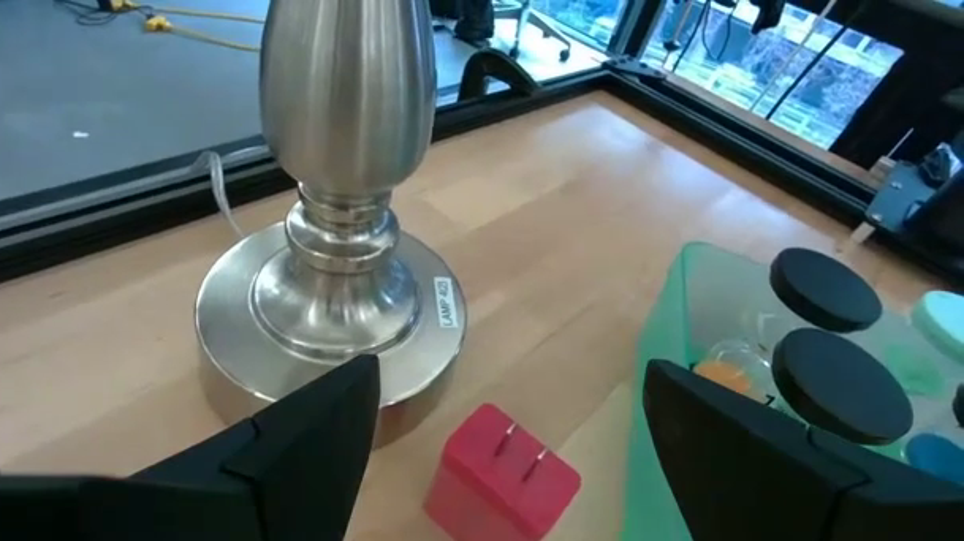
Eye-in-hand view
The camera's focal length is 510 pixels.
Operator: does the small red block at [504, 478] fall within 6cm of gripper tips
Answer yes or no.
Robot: no
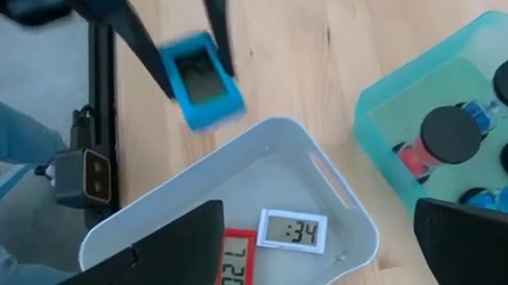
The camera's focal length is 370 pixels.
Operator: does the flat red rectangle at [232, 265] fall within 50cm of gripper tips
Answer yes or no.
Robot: yes
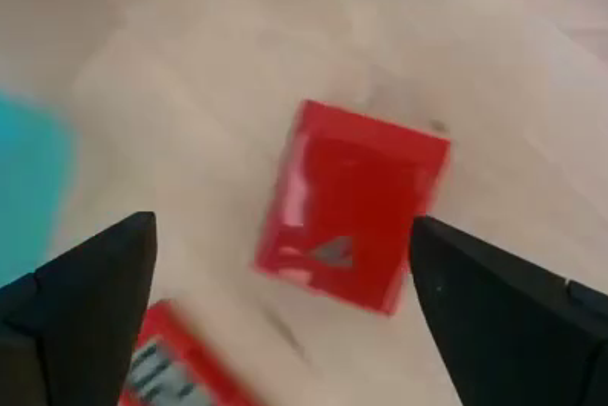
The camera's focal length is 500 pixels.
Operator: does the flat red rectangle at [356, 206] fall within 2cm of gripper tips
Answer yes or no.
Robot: no
